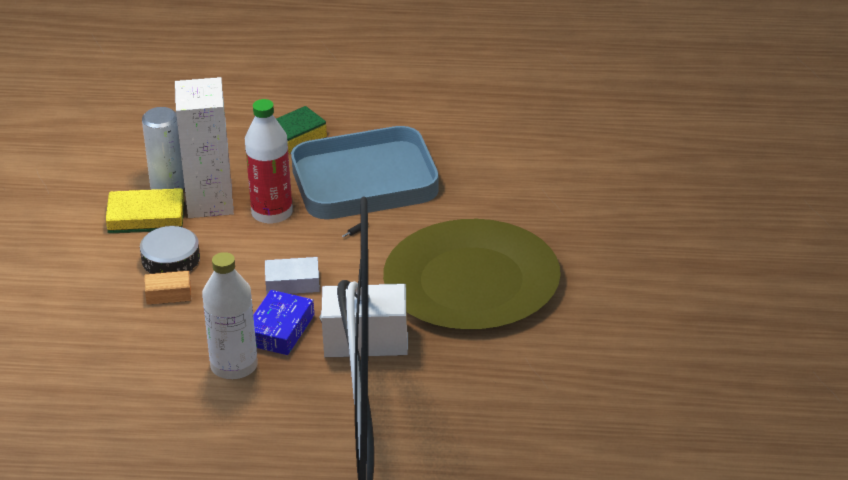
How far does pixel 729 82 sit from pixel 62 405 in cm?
122.8

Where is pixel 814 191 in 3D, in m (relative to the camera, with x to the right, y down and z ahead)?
(0.585, -0.073, 3.345)

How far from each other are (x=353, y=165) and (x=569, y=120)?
1.165 ft

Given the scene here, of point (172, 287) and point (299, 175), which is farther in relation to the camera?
point (299, 175)

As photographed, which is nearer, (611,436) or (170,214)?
(611,436)

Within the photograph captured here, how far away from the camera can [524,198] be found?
10.993 feet

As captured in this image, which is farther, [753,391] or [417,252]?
[417,252]

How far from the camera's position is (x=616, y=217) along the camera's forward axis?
330.7cm

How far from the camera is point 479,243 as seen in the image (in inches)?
128.19

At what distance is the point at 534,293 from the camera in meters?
3.153

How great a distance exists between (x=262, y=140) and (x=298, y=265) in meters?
0.192

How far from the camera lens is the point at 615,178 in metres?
3.385

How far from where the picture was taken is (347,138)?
344.5 centimetres

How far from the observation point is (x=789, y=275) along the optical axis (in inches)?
125.53

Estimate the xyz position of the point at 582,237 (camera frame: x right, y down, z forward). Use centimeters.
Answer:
(23.2, -0.4, 327.1)

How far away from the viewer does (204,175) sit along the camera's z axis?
328.8cm

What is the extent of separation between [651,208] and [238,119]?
0.682 m
